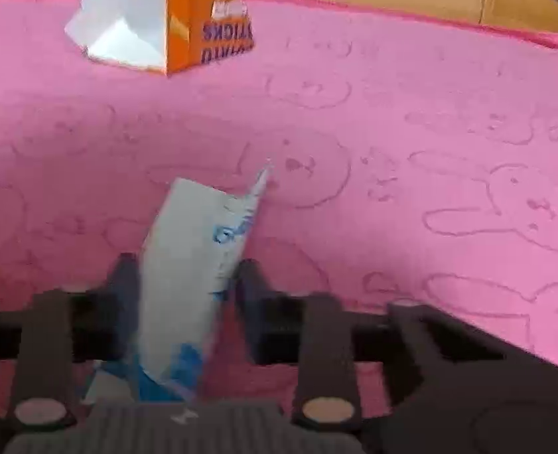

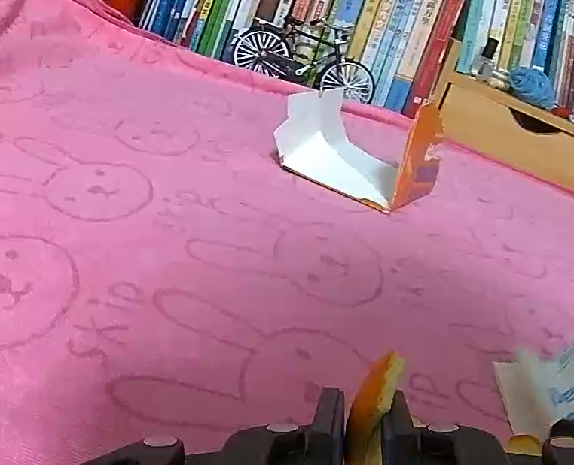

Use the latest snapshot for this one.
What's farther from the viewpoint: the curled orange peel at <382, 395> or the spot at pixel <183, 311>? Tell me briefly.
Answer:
the spot at pixel <183, 311>
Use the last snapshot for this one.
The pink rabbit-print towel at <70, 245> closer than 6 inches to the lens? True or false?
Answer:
false
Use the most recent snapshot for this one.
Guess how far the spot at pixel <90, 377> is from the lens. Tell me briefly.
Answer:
The depth is 7.3 inches.
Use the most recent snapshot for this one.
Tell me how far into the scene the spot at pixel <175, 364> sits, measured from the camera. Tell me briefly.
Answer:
The spot at pixel <175, 364> sits about 8.1 inches away.
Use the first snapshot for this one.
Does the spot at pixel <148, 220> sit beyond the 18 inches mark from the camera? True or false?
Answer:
false
